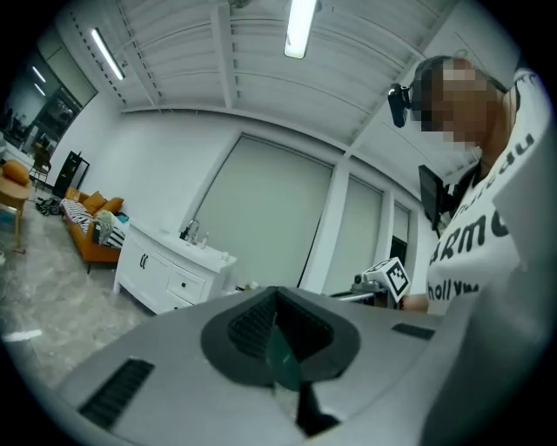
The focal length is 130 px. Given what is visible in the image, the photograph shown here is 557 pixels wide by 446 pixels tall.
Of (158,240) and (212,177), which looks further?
(212,177)

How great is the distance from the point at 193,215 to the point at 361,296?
6.023ft

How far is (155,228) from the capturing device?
1107 millimetres

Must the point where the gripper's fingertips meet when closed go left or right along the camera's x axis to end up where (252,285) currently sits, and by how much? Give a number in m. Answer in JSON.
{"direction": "left", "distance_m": 0.280}

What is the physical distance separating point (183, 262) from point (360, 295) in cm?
108.3

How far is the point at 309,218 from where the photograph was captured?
5.672ft

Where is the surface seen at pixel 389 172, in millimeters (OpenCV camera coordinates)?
(1820, -845, 1647)

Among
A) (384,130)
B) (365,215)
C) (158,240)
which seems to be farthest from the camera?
(365,215)

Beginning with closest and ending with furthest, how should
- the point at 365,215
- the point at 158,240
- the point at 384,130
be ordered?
the point at 158,240, the point at 384,130, the point at 365,215

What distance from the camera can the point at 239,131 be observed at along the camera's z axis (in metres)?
1.761

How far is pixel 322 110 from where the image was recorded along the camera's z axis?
1.385 metres

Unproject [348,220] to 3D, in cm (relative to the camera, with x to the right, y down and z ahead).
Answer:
(104.2, -5.0, 175.9)

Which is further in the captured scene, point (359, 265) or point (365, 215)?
point (365, 215)

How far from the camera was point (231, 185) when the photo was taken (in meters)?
1.685

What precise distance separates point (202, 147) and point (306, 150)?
155.2 cm

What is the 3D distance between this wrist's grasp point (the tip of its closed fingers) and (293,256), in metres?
1.569

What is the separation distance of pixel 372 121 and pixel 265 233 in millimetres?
1909

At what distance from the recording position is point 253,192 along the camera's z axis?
170.2cm

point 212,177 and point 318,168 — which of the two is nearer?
point 212,177

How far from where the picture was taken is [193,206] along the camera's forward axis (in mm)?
1469

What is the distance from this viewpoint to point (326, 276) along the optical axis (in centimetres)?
157.7

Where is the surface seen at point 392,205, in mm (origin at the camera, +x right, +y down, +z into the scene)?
(1877, -312, 1716)

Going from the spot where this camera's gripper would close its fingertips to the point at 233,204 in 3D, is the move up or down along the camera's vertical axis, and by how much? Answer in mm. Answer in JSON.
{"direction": "up", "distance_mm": 314}

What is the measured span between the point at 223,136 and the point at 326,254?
7.098ft

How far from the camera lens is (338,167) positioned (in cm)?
175.2

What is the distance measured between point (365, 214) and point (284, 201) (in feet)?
4.244

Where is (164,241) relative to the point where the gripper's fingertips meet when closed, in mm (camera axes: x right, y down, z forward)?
(-858, 80, 706)
